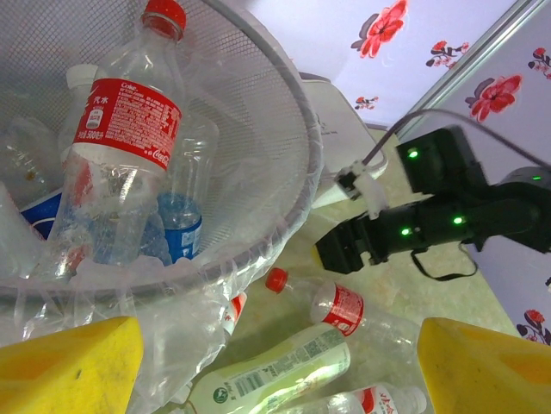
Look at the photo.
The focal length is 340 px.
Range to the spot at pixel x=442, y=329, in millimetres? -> Looks like 84mm.
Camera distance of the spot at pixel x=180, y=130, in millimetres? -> Around 296mm.
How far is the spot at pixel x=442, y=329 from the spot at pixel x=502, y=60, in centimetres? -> Close to 87.1cm.
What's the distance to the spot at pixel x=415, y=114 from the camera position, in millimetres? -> Roughly 861mm from the viewpoint.
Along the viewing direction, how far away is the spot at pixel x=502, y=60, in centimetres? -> About 73.6cm from the camera.
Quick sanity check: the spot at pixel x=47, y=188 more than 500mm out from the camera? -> No
